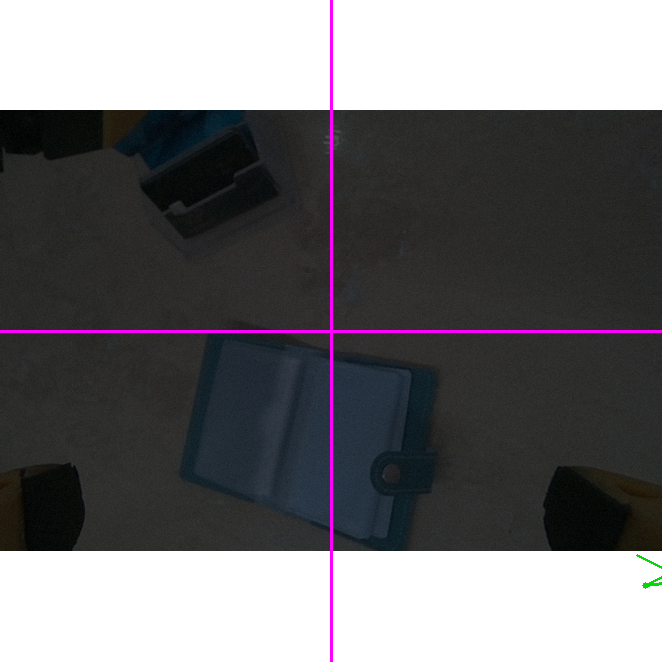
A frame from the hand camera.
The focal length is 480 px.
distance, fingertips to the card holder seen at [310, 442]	0.205 metres.
